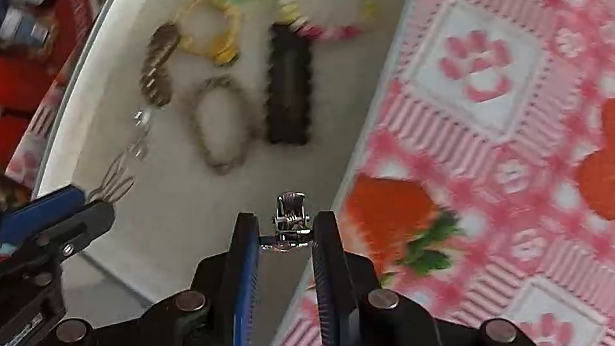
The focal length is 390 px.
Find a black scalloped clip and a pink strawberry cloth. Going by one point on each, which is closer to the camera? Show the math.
Black scalloped clip: at (291, 76), depth ≈ 23.6 cm
Pink strawberry cloth: at (601, 119), depth ≈ 18.1 cm
Compare the depths: 18.1 < 23.6
Closer: pink strawberry cloth
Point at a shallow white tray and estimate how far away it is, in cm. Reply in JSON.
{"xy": [178, 217], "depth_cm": 24.8}
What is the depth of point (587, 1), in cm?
19.3
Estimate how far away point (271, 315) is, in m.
0.216
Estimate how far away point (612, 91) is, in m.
0.180
